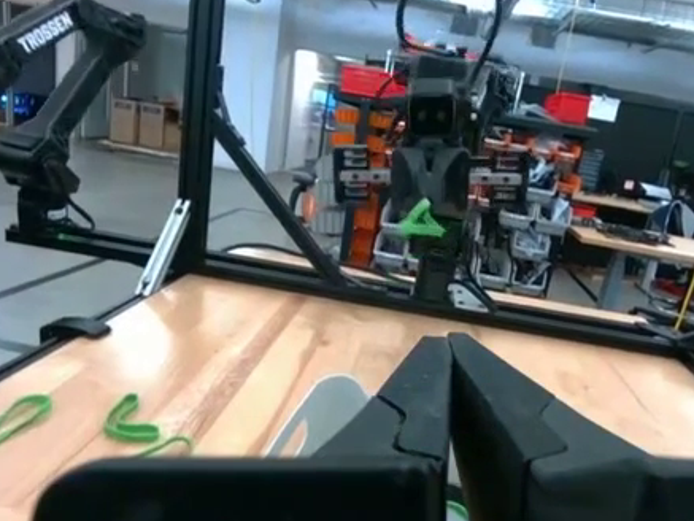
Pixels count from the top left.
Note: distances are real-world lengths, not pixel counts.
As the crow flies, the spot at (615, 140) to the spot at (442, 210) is 364.1 centimeters.
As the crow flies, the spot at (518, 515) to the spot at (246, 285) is 70.1 centimeters.
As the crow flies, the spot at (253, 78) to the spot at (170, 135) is 93.4 centimeters.
